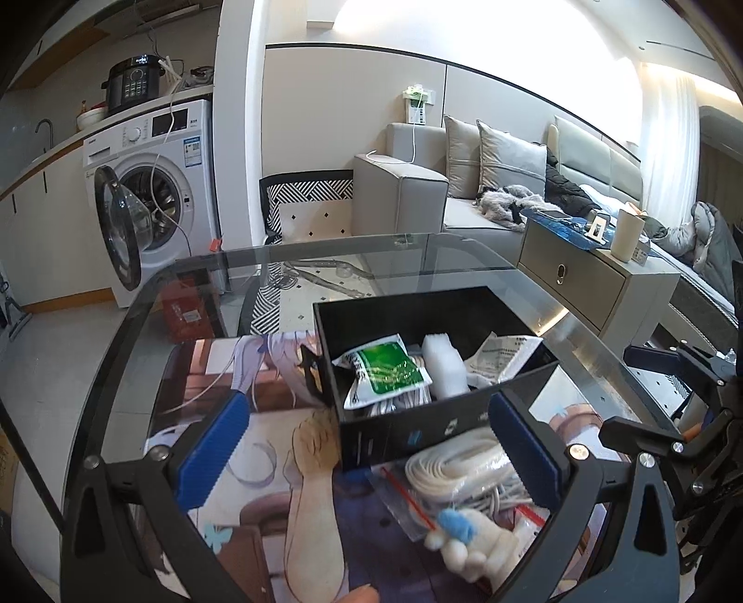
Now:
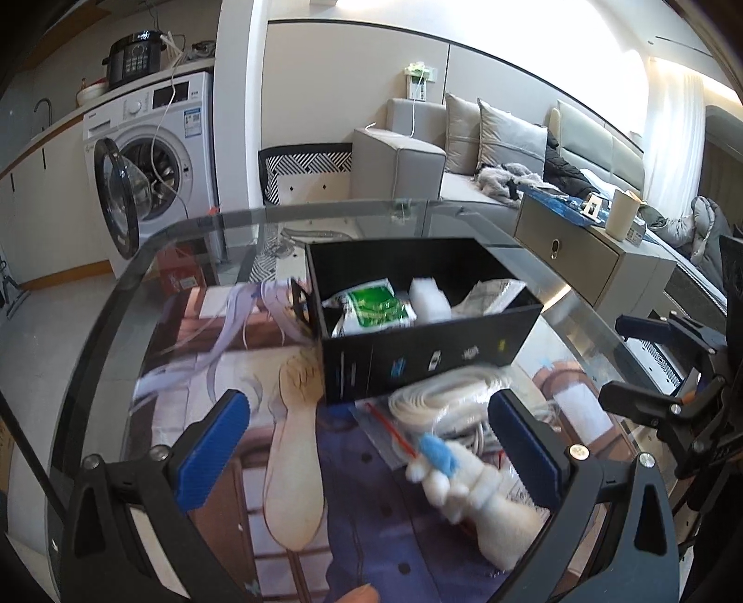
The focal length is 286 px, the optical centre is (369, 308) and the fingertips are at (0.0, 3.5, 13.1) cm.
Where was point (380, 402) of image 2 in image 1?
[395, 467]
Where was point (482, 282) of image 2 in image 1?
[496, 335]
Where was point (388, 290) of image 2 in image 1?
[400, 347]
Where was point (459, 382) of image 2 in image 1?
[476, 446]
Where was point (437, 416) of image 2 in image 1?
[455, 487]
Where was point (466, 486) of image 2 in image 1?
[483, 554]
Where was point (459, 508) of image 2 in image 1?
[477, 572]
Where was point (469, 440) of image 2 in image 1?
[485, 503]
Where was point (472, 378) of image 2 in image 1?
[488, 440]
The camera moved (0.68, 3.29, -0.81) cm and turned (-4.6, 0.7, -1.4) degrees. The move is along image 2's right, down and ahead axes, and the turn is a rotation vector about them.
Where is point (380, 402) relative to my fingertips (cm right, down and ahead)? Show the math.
Same point in image 1: (395, 467)
Lens distortion: too large to triangulate
Estimated depth ~ 20.9 cm
Right of the camera ~ 0.8 cm
Down from the camera ~ 7.1 cm
Offset = (right, down, depth) - fingertips = (0.8, 7.1, 20.9) - (0.0, 3.5, 13.1) = (0.8, 3.6, 7.8) cm
Would the fingertips close on that exact spot? no
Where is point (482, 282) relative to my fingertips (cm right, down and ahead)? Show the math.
Same point in image 1: (496, 335)
Lens distortion: too large to triangulate
Estimated depth ~ 27.5 cm
Right of the camera ~ 11.5 cm
Down from the camera ~ -2.6 cm
Offset = (right, down, depth) - fingertips = (11.5, -2.6, 27.5) - (0.0, 3.5, 13.1) = (11.5, -6.1, 14.4) cm
Would the fingertips close on that exact spot? no
